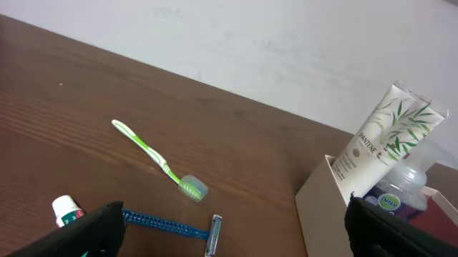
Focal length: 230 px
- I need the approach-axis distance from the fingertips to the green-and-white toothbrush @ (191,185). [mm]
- 163 millimetres
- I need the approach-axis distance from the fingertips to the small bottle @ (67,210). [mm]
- 89 millimetres
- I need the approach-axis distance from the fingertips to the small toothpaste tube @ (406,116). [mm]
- 141 millimetres
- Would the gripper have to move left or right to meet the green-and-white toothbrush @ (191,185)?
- left
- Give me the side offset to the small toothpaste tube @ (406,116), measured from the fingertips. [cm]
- right by 17.5 centimetres
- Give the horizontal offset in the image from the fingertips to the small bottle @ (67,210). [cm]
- left by 15.3 centimetres
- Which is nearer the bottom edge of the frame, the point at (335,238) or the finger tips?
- the point at (335,238)
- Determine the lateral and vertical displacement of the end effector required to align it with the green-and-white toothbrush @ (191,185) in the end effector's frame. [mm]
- left by 50 millimetres; down by 123 millimetres
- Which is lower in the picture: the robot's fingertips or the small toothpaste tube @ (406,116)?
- the robot's fingertips
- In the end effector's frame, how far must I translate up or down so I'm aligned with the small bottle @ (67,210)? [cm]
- down by 9.3 centimetres
